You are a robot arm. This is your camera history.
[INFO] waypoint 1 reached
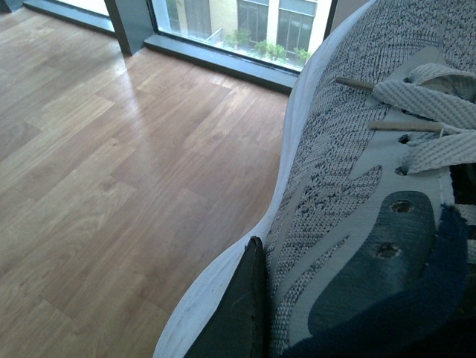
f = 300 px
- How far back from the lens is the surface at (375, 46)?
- about 4.6 inches
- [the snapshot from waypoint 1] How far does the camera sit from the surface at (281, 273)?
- about 3.1 inches
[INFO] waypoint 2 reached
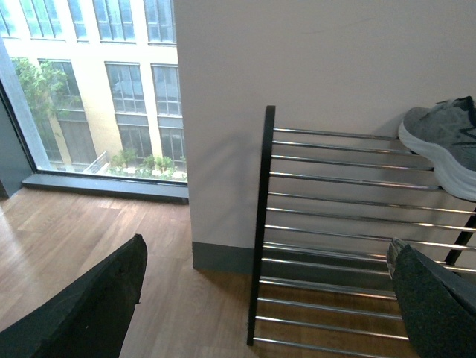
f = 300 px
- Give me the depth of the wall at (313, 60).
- about 19.1 inches
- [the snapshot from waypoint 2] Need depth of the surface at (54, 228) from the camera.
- about 43.0 inches
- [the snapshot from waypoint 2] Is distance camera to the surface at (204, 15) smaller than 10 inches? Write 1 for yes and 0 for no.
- 0
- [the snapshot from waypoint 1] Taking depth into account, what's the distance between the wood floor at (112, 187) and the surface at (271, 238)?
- about 35.7 inches
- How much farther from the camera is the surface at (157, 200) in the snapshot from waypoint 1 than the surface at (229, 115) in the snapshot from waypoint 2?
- 12.3 inches
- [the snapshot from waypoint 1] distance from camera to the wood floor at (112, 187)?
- about 35.9 inches
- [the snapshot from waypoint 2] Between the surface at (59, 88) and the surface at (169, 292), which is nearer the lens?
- the surface at (169, 292)
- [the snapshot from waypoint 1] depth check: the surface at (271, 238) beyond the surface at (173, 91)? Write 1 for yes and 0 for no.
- 0
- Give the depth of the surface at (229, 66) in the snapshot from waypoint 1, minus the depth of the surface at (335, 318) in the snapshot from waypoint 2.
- 25.3 inches
